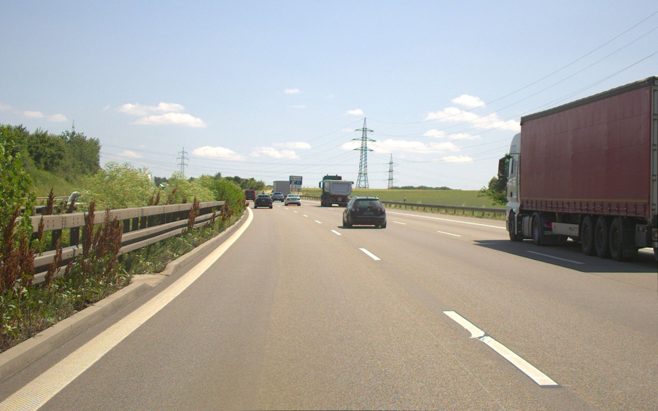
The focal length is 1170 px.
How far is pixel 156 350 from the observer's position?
11564 millimetres

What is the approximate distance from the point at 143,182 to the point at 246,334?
1795cm

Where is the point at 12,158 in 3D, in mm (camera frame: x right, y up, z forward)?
(-3017, 415, 11280)

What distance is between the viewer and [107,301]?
15.2m

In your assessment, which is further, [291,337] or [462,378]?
[291,337]

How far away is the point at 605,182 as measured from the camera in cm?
2886

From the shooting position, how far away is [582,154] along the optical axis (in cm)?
3123

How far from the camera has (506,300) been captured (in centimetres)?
1772

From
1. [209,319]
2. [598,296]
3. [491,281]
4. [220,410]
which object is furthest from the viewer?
[491,281]

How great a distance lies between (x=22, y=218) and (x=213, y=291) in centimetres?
788

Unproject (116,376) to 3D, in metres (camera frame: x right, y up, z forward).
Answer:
(-1.78, -1.47, 9.91)

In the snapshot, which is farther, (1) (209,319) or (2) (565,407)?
(1) (209,319)

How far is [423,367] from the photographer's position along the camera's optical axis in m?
10.6

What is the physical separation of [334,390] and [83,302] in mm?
5525

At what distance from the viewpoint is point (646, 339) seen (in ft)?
42.2

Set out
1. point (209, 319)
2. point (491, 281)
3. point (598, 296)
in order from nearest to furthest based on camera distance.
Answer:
point (209, 319), point (598, 296), point (491, 281)

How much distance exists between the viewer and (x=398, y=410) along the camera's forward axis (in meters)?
8.42

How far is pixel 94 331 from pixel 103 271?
1.76 meters

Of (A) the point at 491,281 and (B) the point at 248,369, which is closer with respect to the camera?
(B) the point at 248,369

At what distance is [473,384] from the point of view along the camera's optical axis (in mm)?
9690

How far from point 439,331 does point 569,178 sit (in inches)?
789

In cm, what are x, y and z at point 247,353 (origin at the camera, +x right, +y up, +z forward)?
(-77, -148, 1147)

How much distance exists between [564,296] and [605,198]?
36.0 feet
